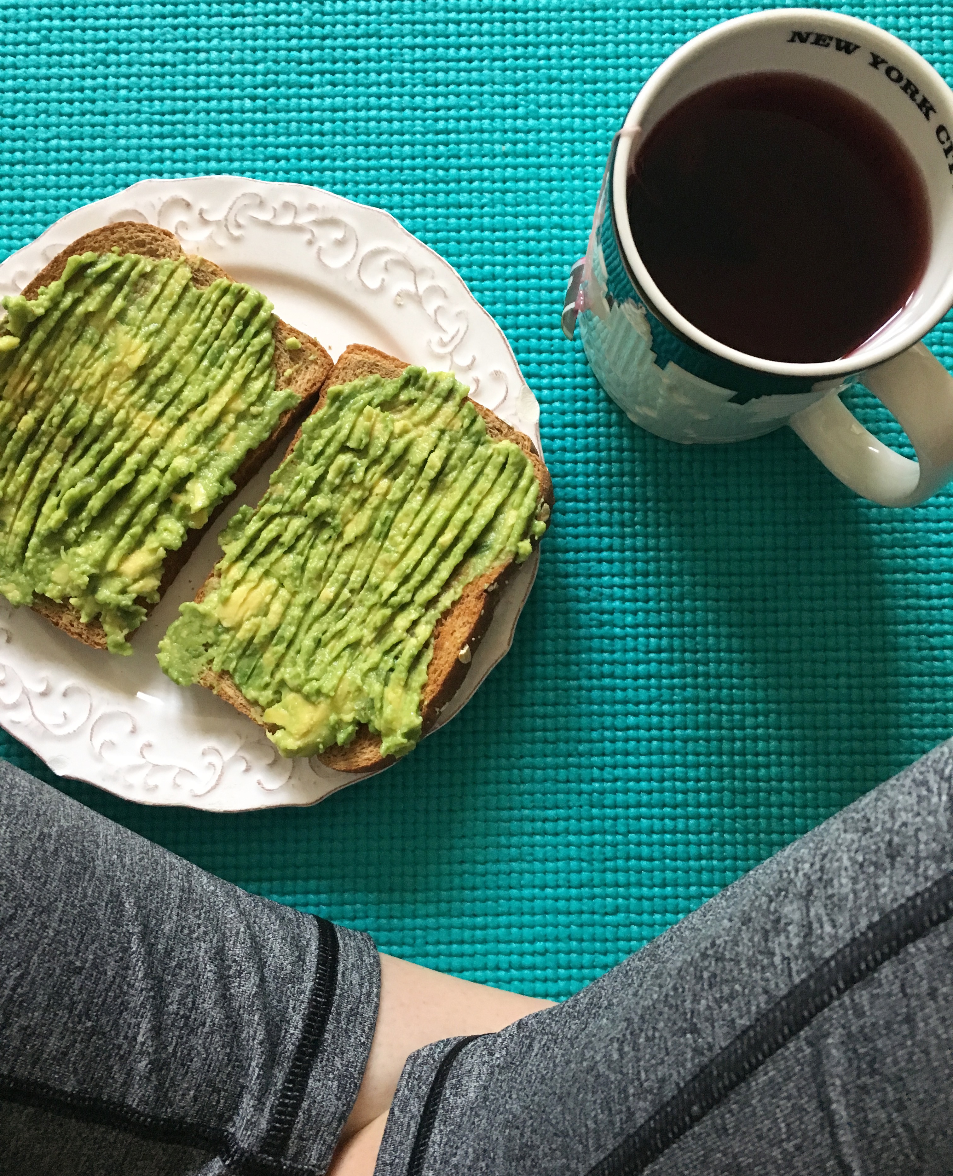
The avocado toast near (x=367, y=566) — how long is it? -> 4.8 inches
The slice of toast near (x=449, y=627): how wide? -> 3.4 inches
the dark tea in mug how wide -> 3.1 inches
